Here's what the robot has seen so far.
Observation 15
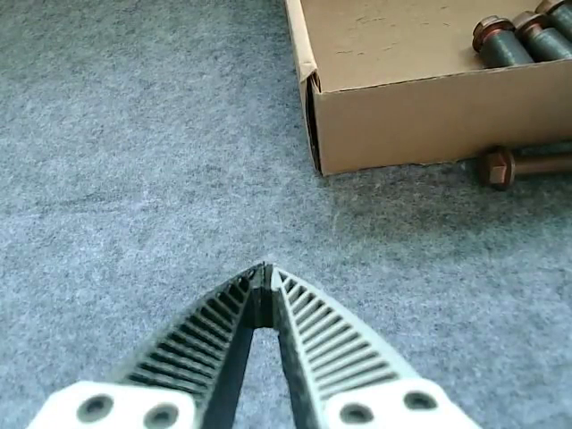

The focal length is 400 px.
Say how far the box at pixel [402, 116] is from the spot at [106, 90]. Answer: 18.6 centimetres
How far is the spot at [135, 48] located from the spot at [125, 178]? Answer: 10.3 centimetres
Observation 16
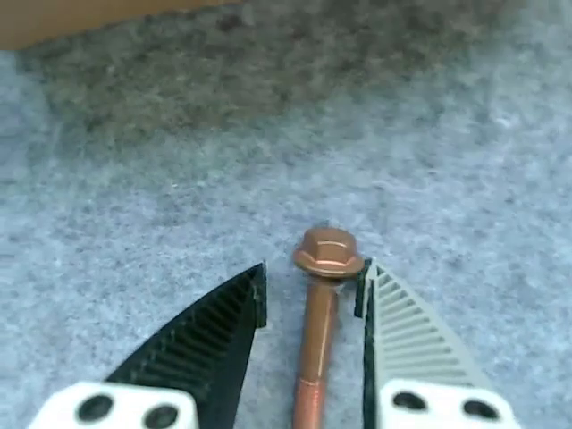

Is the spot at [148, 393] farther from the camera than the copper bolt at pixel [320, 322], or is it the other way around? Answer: the copper bolt at pixel [320, 322]
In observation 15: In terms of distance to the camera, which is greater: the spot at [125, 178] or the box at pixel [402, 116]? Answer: the spot at [125, 178]
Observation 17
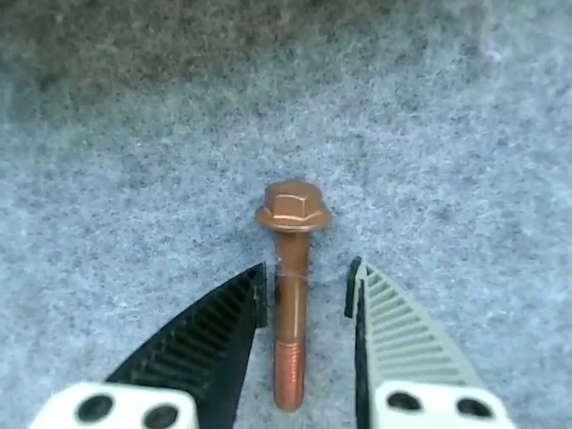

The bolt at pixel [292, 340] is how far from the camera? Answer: 11.8 centimetres
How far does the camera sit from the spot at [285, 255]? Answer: 11.1 centimetres
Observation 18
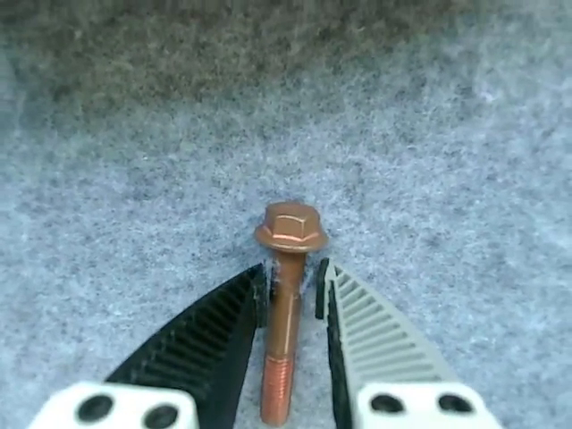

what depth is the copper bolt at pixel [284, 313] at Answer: 11.6 centimetres
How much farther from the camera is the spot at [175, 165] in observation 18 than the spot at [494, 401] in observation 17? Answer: 4.2 centimetres
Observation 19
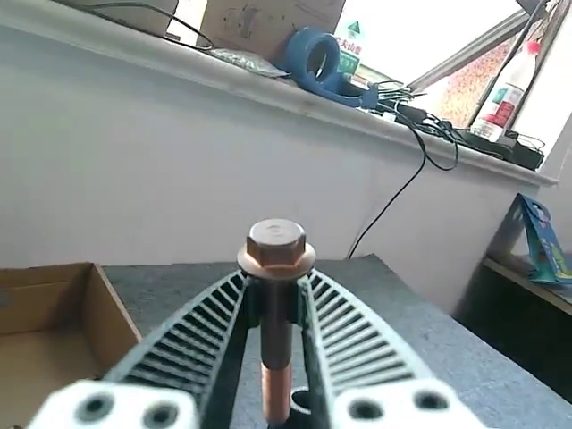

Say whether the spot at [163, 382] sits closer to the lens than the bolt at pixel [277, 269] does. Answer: yes
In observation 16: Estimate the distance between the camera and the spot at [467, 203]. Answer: 12.1 centimetres
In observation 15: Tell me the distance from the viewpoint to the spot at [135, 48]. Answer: 26.5 centimetres
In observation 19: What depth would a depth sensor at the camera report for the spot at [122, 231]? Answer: 44.5 centimetres
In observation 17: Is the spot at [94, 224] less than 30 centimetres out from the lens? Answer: yes
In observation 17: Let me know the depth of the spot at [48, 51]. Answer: 10.5 centimetres
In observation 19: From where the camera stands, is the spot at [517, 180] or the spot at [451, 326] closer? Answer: the spot at [451, 326]
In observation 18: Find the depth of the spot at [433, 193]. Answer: 11.9 centimetres
